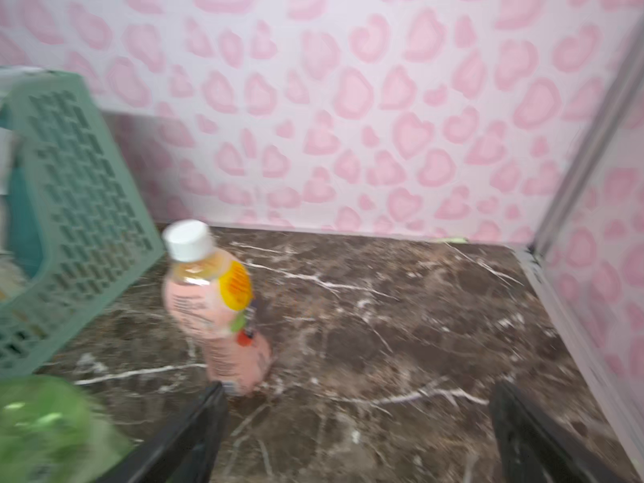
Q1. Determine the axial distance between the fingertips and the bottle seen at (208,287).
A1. About 12.0 cm.

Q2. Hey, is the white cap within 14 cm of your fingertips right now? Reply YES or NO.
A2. NO.

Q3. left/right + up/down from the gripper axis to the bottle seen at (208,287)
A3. Left by 12.5 cm, down by 4.3 cm.

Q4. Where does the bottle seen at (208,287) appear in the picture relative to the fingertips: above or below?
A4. Above.

